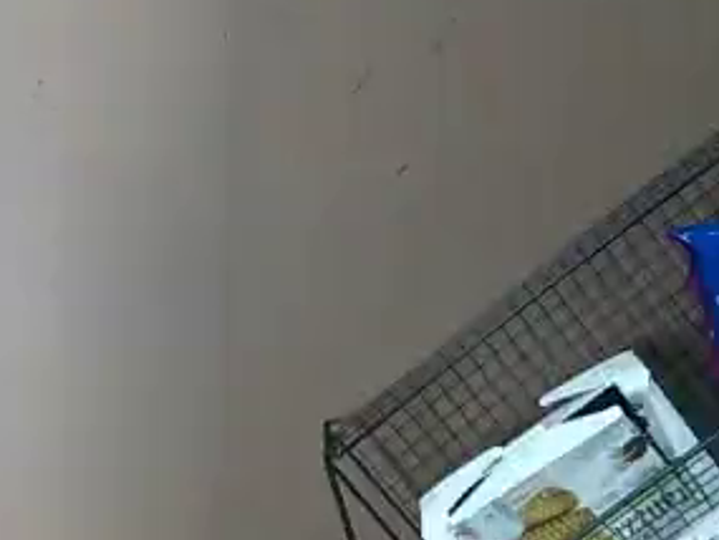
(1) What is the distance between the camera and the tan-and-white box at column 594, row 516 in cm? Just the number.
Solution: 56.1
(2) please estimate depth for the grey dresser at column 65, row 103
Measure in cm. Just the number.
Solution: Not in this picture.
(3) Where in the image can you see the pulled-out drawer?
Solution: Not in the image.
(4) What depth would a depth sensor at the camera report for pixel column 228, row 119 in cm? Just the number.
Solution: 57.8
